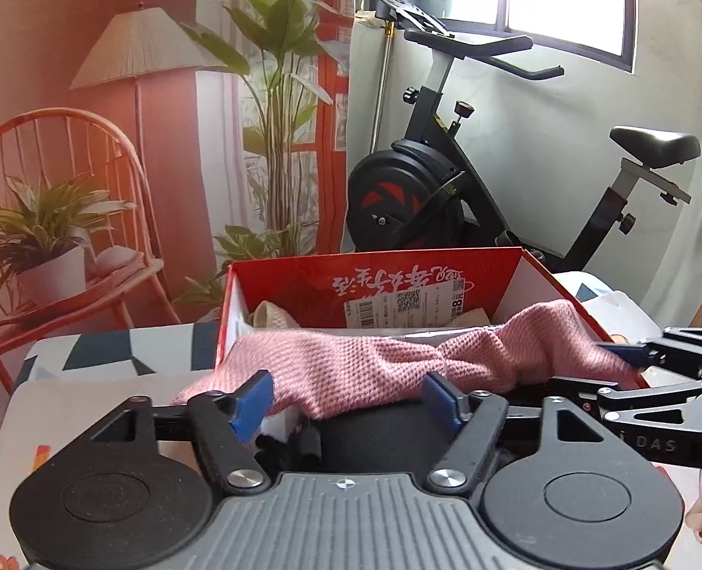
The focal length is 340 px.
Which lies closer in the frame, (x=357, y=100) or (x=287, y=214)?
(x=287, y=214)

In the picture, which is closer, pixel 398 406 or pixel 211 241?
pixel 398 406

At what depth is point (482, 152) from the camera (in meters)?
1.12

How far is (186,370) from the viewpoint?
350 mm

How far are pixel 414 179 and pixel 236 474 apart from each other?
3.453 ft

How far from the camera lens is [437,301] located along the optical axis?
1.175 ft

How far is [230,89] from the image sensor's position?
1.790 feet

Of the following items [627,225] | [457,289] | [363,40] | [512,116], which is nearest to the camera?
[457,289]

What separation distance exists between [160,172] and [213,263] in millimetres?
240

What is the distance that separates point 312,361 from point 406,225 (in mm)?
931

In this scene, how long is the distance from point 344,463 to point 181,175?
587 millimetres

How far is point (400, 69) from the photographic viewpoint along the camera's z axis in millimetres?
1166

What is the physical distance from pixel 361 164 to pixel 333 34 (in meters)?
0.55

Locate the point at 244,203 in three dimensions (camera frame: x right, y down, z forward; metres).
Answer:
(-0.227, -0.175, 0.697)

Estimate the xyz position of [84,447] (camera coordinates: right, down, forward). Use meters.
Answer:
(-0.063, 0.038, 0.056)

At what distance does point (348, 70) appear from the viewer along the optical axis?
0.72 metres

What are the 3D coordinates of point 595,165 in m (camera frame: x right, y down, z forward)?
(0.757, -0.377, 0.818)

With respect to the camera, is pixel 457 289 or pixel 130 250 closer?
pixel 457 289

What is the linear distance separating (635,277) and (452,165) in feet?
2.40

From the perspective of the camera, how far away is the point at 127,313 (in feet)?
1.93

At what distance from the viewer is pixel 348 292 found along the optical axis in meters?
0.33

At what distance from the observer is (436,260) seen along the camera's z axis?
0.33 meters

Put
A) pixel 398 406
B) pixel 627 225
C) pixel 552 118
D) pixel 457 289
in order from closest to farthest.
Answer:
pixel 398 406 → pixel 457 289 → pixel 627 225 → pixel 552 118
